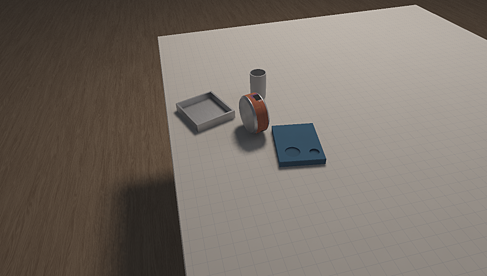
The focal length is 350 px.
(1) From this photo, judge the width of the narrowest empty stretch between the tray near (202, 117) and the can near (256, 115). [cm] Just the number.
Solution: 2.3
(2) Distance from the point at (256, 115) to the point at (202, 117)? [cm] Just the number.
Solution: 16.2
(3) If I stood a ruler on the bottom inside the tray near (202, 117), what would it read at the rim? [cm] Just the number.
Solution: 1.5
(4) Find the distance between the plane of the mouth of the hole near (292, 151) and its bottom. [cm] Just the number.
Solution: 0.3
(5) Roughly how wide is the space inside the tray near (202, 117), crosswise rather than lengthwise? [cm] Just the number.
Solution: 8.9
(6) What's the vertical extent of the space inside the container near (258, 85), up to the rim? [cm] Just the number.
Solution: 6.4
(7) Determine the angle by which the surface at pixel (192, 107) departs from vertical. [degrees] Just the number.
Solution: 89
